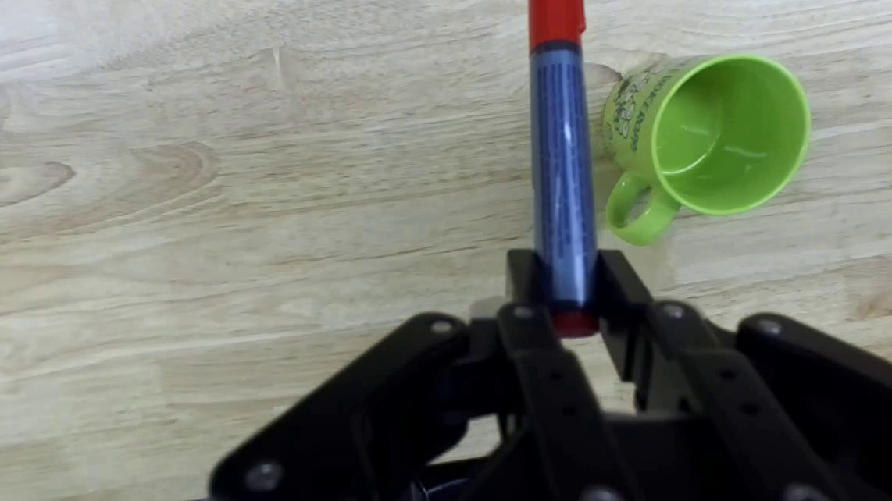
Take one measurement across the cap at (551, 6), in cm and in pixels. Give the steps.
Actual size ≈ 1.8 cm
Edges: (528, 7), (583, 5)
Apparent size = √((583 − 528)² + (7 − 5)²) = 55 px
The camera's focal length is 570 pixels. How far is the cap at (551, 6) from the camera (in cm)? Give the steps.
Distance = focal length × actual size ÷ apparent size = 570 × 1.8 ÷ 55 = 18.7 cm
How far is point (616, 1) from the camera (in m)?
0.373
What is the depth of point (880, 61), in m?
0.391
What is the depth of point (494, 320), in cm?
13.3
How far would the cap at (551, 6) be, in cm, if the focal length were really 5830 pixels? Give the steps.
Distance = focal length × actual size ÷ apparent size = 5830 × 1.8 ÷ 55 = 190.8 cm
